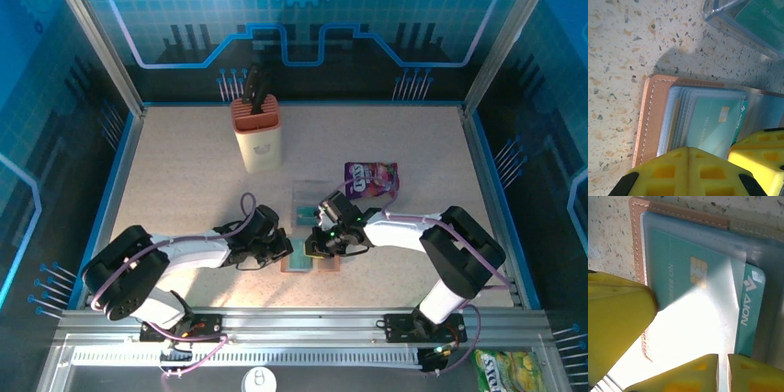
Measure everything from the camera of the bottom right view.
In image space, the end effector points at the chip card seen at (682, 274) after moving up.
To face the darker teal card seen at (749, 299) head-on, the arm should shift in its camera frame up.
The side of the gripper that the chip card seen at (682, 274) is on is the left.
